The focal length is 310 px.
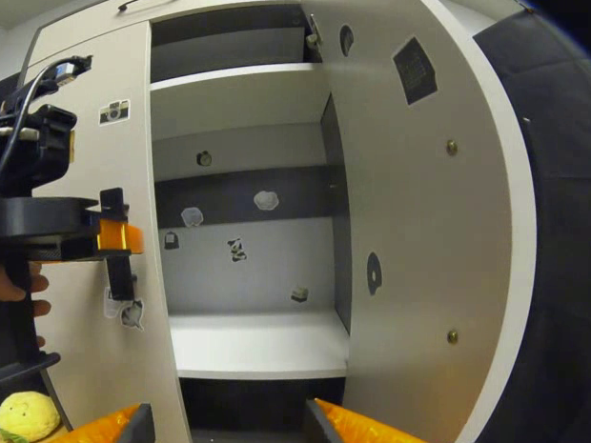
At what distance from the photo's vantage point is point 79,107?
12.90 inches

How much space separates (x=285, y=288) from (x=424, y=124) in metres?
0.56

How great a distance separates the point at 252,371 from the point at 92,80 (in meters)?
0.53

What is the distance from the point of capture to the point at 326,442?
0.313ft

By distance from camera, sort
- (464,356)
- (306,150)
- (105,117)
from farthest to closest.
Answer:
(306,150) → (105,117) → (464,356)

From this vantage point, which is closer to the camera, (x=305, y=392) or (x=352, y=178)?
(x=352, y=178)

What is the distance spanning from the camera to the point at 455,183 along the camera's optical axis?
135mm

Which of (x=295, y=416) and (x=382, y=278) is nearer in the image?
(x=382, y=278)

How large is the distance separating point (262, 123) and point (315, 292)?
1.448 feet

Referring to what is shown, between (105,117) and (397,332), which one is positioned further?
(105,117)

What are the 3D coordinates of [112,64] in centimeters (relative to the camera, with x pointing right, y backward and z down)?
(-23.8, -33.1, -27.8)

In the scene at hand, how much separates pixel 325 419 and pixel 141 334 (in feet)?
1.02

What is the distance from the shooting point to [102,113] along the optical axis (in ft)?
1.08

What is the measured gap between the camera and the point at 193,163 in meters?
0.65

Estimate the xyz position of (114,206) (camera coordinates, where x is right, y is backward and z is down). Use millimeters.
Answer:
(-193, -290, -25)

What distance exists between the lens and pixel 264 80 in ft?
1.42

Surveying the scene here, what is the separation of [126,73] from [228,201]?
1.258 ft

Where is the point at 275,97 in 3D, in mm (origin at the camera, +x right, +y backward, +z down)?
(-22, -509, -254)

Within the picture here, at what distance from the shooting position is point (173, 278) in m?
0.64

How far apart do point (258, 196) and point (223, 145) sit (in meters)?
0.15

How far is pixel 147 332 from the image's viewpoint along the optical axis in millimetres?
328

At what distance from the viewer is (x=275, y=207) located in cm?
66.3

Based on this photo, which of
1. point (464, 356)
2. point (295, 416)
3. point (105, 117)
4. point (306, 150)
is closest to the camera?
point (464, 356)
